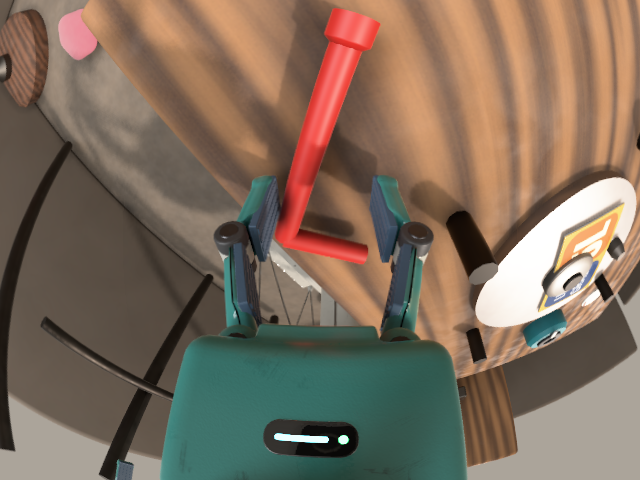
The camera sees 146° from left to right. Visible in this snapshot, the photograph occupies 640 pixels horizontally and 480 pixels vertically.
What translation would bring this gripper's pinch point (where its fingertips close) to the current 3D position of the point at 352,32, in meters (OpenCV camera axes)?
(0.010, -0.057, -0.066)

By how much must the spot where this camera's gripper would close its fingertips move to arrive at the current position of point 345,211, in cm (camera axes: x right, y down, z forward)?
(1.5, 0.0, 3.2)

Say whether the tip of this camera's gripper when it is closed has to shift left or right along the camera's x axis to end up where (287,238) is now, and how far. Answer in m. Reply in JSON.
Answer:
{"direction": "left", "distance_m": 0.022}

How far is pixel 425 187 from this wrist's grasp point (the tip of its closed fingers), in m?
0.069

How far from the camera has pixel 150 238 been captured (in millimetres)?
1240

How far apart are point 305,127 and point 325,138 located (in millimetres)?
10

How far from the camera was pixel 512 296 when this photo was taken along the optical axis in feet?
0.733

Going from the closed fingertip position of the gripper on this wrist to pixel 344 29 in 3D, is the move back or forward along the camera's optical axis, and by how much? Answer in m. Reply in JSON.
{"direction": "back", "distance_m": 0.066}

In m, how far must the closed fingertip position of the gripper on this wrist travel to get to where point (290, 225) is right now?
0.024

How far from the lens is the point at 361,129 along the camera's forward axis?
0.414ft

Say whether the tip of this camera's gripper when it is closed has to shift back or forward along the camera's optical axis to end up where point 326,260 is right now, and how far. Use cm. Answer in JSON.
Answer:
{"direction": "forward", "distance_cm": 6.8}

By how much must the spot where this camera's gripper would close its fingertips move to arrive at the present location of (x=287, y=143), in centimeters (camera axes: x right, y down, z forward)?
(-2.1, -3.5, -0.1)

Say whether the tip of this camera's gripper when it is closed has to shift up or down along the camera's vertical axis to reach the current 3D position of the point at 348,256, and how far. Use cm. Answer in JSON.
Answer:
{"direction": "down", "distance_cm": 3.0}

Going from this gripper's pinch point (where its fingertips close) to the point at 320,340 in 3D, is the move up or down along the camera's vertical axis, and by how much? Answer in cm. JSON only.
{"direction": "down", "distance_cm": 4.4}

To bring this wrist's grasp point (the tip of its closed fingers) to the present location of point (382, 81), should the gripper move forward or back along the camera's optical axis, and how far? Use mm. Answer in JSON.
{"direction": "back", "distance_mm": 29}

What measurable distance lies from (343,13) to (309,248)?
0.129 metres

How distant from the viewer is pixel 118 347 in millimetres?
845

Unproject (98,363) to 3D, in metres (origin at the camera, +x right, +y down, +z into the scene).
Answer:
(-0.618, 0.344, 0.444)

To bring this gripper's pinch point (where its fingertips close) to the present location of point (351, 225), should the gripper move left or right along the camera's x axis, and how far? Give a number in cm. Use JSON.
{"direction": "right", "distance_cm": 2.0}
